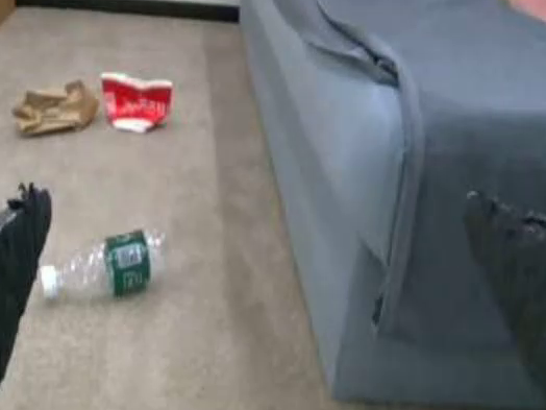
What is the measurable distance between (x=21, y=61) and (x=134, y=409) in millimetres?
1073

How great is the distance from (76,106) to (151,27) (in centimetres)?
75.3

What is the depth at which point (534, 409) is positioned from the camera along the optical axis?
2.223ft

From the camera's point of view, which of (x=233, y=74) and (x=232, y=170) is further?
(x=233, y=74)

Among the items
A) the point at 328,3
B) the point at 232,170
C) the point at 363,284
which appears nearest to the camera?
the point at 363,284

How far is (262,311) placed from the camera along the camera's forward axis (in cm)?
75.4

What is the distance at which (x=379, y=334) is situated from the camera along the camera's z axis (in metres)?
0.506

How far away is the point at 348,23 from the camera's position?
622 millimetres

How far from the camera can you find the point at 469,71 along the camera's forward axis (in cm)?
54.3

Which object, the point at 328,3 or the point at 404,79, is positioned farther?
the point at 328,3

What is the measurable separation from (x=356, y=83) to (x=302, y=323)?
0.312 m

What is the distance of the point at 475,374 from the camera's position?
641 mm

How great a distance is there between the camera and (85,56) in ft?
4.758

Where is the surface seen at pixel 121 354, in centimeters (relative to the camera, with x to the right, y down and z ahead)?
(-19.9, 14.7, 64.5)

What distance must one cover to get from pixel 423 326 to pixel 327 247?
0.165 meters

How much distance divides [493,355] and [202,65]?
3.696ft

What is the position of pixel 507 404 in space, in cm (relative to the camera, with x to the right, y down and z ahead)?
(29.3, 18.8, 66.9)

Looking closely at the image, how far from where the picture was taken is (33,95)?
3.355 ft

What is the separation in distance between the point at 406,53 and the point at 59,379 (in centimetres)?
49.7

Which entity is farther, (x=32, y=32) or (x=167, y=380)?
(x=32, y=32)

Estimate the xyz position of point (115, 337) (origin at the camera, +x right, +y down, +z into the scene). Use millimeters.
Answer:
(-214, 134, 664)

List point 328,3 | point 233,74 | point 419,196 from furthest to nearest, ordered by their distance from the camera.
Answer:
point 233,74 > point 328,3 > point 419,196

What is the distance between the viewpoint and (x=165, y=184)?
983mm
